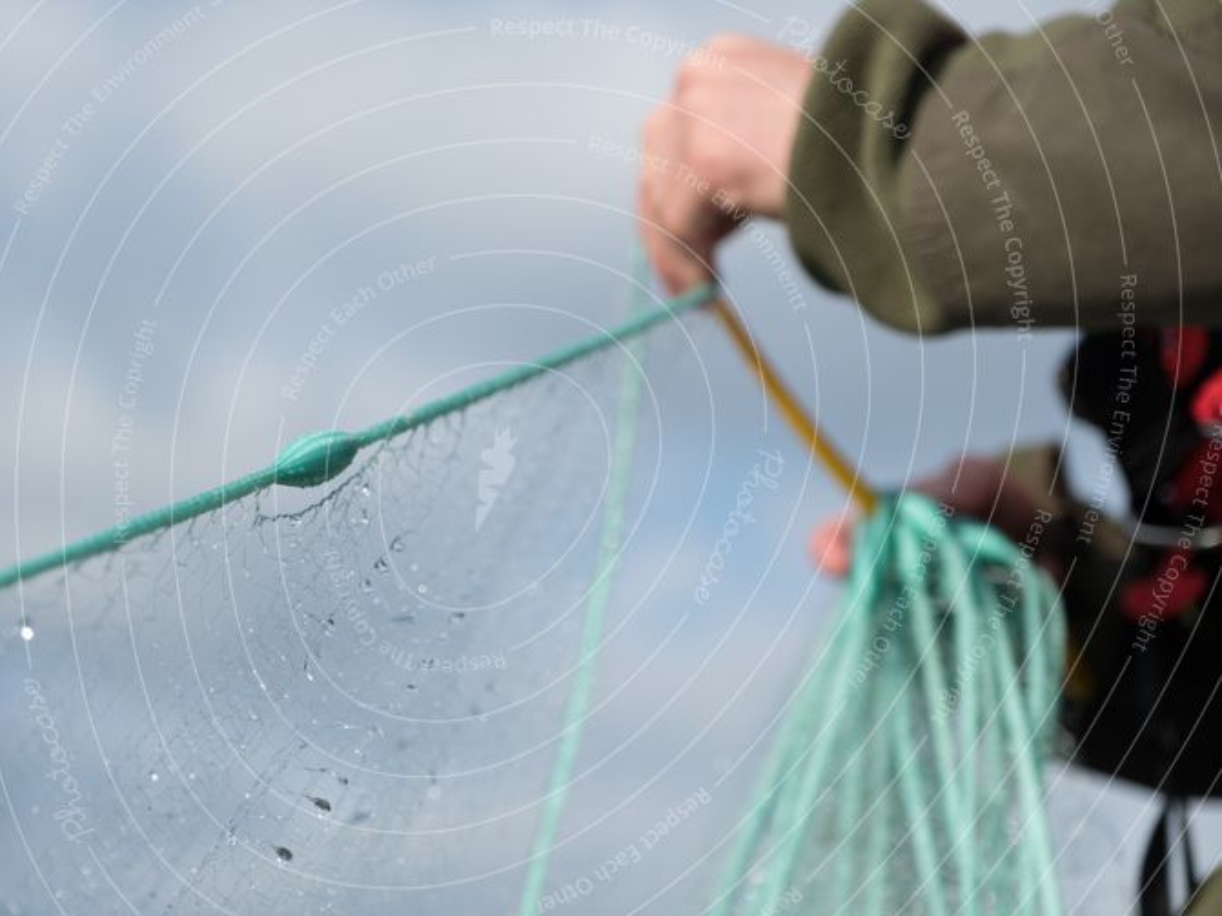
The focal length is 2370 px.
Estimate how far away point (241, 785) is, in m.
1.047
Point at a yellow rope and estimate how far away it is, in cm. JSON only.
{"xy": [794, 408], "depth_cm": 108.1}
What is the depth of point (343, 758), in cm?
106.5
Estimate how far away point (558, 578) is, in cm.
113.5
